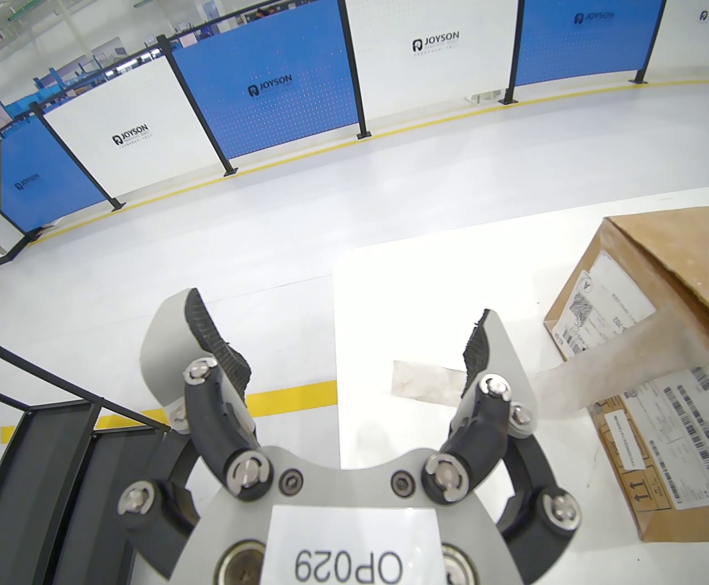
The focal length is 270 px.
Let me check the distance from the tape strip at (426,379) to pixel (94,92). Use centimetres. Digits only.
347
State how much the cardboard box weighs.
I can't tell the box's weight from a photo.
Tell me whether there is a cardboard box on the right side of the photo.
Yes, there is.
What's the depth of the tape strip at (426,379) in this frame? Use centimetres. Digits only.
33
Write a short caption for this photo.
Gripper over a white table beside a labelled box
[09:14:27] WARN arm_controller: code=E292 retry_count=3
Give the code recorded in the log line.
The code recorded is E292.
